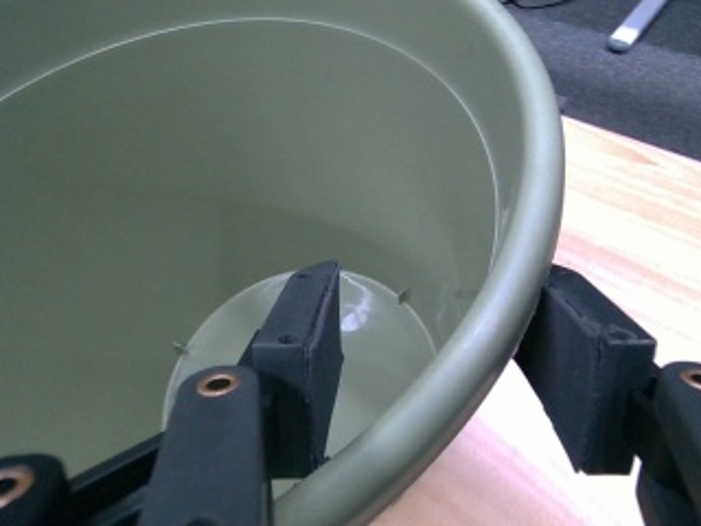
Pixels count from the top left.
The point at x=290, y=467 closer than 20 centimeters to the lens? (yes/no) yes
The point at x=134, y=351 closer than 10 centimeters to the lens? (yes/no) no
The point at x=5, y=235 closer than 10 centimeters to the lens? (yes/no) no
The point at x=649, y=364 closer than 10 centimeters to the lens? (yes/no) yes
